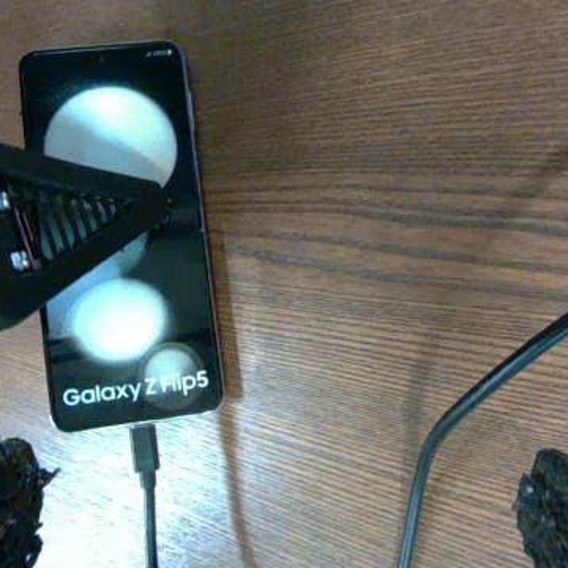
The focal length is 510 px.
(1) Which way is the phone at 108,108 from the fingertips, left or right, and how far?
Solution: For the phone at 108,108: 0.079 m to the left.
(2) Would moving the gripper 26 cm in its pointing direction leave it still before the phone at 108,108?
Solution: No.
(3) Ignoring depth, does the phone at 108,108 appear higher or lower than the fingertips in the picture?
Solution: In the picture, the phone at 108,108 appears higher than the fingertips.
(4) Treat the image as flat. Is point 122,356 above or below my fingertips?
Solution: Point 122,356 appears above the fingertips in the image.
